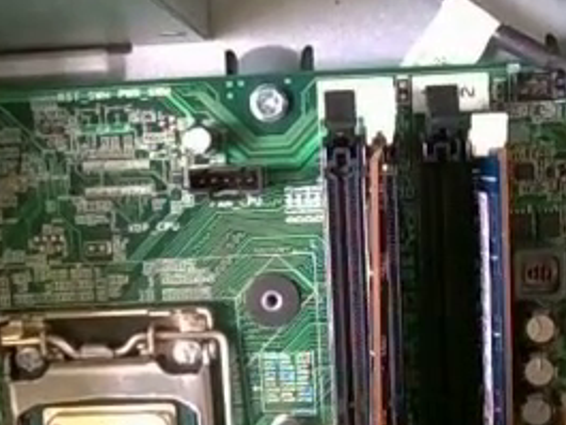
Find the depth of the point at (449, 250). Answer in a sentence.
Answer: The range from the camera to the point at (449, 250) is 171 millimetres.
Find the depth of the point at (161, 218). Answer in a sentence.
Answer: The range from the camera to the point at (161, 218) is 188 millimetres.
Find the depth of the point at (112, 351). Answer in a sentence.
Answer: The range from the camera to the point at (112, 351) is 188 millimetres.
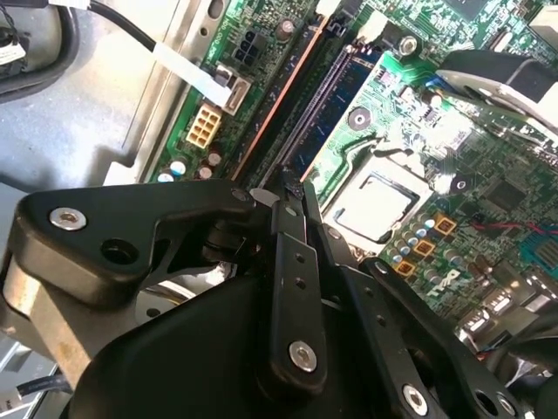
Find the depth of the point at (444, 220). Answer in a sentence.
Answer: The range from the camera to the point at (444, 220) is 203 millimetres.
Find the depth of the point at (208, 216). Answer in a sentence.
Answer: The range from the camera to the point at (208, 216) is 100 millimetres.
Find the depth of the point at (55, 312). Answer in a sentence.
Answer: The range from the camera to the point at (55, 312) is 64 millimetres.
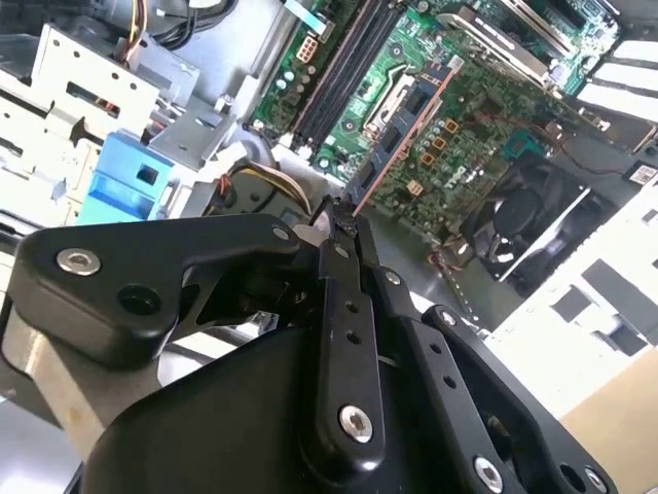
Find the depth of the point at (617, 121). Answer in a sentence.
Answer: The range from the camera to the point at (617, 121) is 318 millimetres.
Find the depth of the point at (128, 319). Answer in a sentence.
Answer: The range from the camera to the point at (128, 319) is 65 millimetres.
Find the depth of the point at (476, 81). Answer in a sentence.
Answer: The range from the camera to the point at (476, 81) is 369 millimetres.
